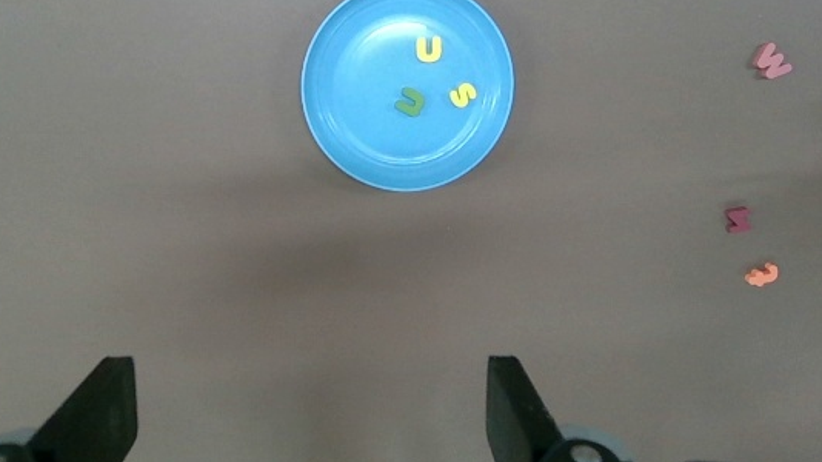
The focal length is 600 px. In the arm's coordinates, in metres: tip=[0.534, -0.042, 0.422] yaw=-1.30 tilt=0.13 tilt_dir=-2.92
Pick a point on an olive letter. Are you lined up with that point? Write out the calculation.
Olive letter: at (408, 100)
Going straight down, the gripper lands at: (342, 116)
Offset right in the picture ~ 0.064 m
Offset up in the picture ~ 0.013 m
Picture right, in the arm's axes = (cos(yaw), sin(yaw)) = (cos(-1.30), sin(-1.30)) = (0.267, -0.964)
Picture up, in the arm's axes = (-sin(yaw), cos(yaw)) = (0.964, 0.267)
Move = offset right * picture right + offset up * picture up = 0.064 * (0.267, -0.964) + 0.013 * (0.964, 0.267) = (0.030, -0.058) m
Goal = tip + move = (0.534, -0.042) + (0.030, -0.058) = (0.564, -0.100) m
Length of the move = sqrt(0.030**2 + (-0.058)**2) = 0.065 m
Lined up (within 0.02 m)? 0.065 >= 0.02, so no
